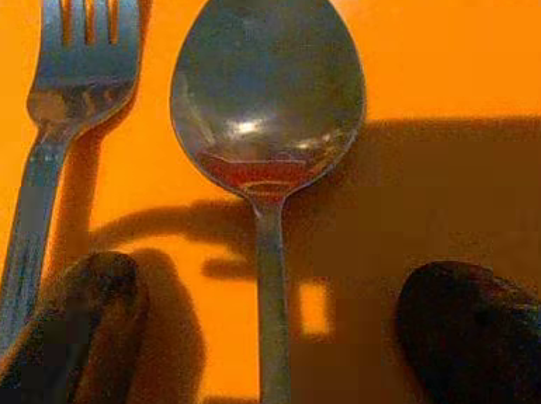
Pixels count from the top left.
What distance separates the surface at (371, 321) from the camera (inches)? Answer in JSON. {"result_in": 4.2}
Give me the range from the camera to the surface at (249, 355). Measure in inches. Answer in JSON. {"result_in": 3.9}
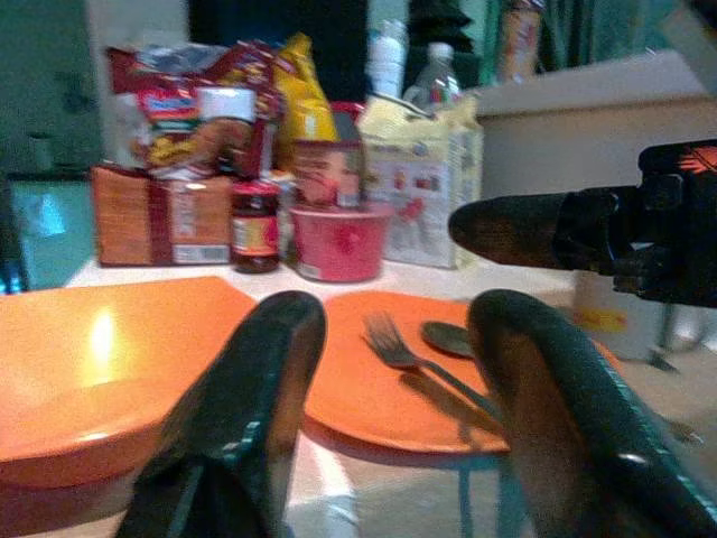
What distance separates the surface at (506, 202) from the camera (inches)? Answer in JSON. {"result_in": 8.0}
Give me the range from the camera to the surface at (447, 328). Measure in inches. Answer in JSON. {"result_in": 14.0}
